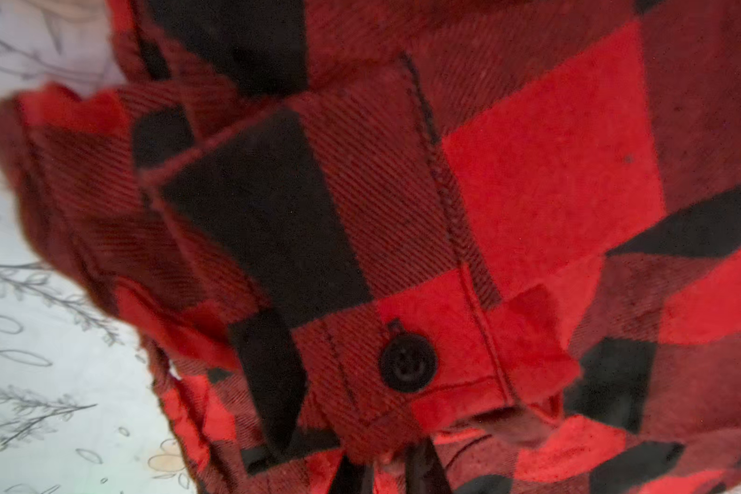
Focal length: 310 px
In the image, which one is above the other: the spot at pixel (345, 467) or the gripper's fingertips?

the gripper's fingertips

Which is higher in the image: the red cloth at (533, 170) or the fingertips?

the red cloth at (533, 170)

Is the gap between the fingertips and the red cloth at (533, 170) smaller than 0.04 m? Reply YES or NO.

NO

